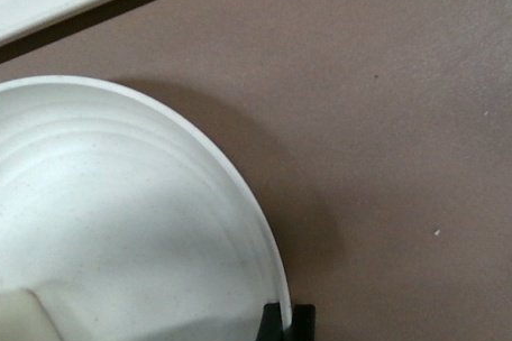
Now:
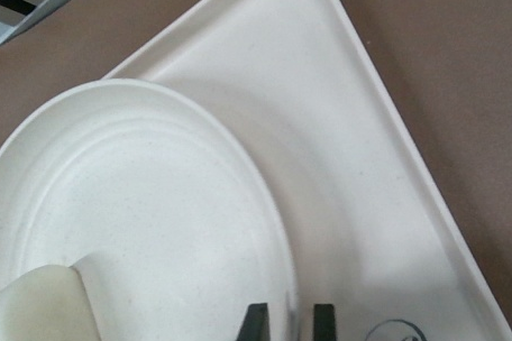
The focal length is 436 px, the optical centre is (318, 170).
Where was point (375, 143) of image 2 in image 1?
out of view
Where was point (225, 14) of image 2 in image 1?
out of view
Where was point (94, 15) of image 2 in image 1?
out of view
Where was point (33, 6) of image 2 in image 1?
out of view
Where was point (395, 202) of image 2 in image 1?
out of view
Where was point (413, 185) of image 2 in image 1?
out of view
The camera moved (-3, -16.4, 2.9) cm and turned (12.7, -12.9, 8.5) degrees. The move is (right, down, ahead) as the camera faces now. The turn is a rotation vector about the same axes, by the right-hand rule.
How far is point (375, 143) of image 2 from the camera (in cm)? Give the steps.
In image 1: out of view, so can't triangulate
Estimated depth ≈ 16.7 cm
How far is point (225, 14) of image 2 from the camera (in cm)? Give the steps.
In image 1: out of view, so can't triangulate
Estimated depth ≈ 19.7 cm
